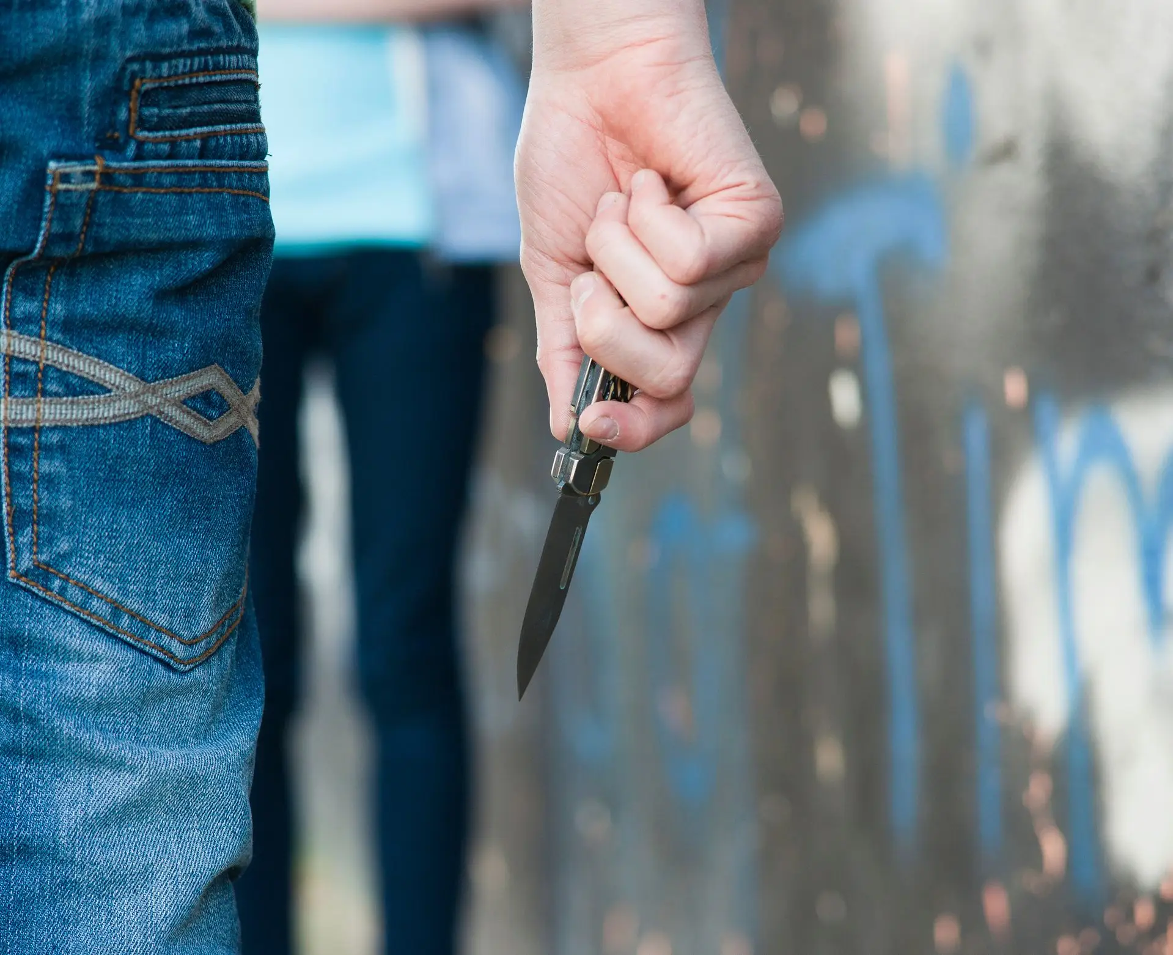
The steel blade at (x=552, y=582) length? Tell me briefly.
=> Maybe 7.8 cm.
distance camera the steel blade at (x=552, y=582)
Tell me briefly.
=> About 77.8 cm.
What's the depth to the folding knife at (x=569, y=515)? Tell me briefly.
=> Depth: 77.7 cm.
